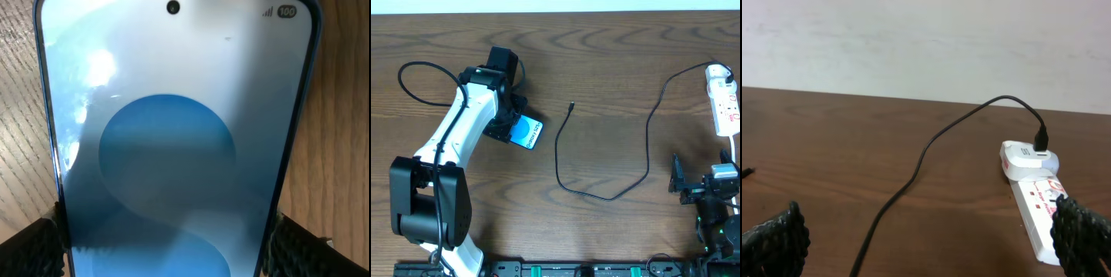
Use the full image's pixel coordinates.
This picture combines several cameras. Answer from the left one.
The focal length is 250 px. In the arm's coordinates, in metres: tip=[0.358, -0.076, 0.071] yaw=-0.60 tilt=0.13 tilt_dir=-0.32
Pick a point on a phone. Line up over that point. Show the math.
Phone: pixel (177, 139)
Where the gripper would land: (165, 226)
Offset right in the image: about 0.004 m
Offset up in the image: about 0.037 m
Image right, in the arm's axes = (cos(yaw), sin(yaw)) = (cos(-0.60), sin(-0.60)) = (0.825, -0.565)
Image up, in the arm's axes = (-sin(yaw), cos(yaw)) = (0.565, 0.825)
Move = offset right * image right + offset up * image up = 0.004 * (0.825, -0.565) + 0.037 * (0.565, 0.825) = (0.024, 0.028) m
Goal = tip + move = (0.358, -0.076) + (0.024, 0.028) = (0.382, -0.048) m
Distance to move = sqrt(0.024^2 + 0.028^2) = 0.037 m
Lined up to begin with (within 0.02 m)? 0.037 >= 0.02, so no
